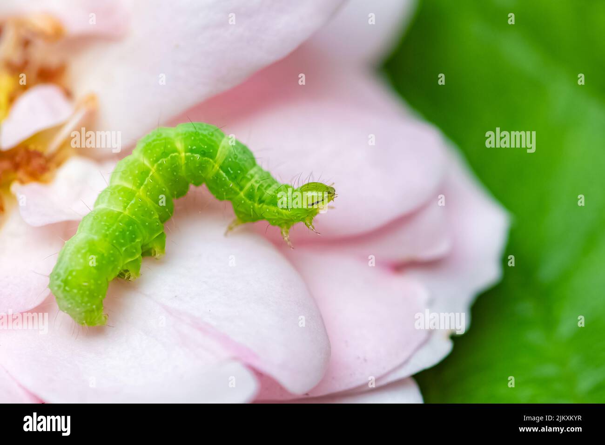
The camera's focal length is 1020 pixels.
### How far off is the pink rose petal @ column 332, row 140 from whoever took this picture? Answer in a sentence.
Relative to the camera, the pink rose petal @ column 332, row 140 sits at a depth of 76 millimetres.

